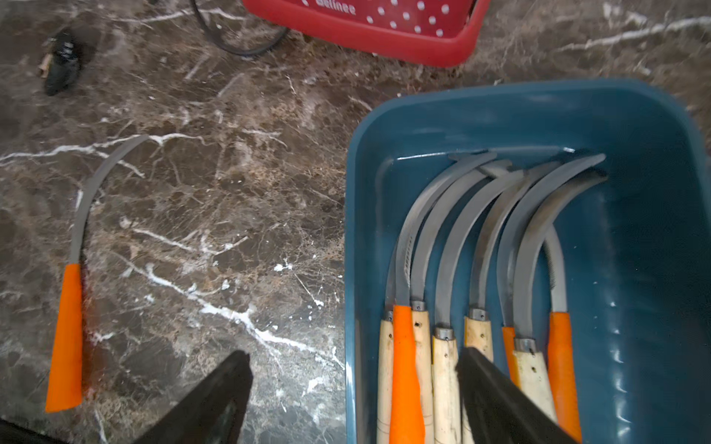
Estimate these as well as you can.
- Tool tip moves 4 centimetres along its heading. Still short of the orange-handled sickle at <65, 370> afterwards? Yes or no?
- Yes
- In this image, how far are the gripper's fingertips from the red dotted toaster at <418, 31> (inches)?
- About 11 inches.
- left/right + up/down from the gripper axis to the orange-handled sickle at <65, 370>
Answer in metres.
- The sideways and vertical offset from the gripper's axis to the orange-handled sickle at <65, 370> is 0.31 metres to the left and 0.16 metres down.
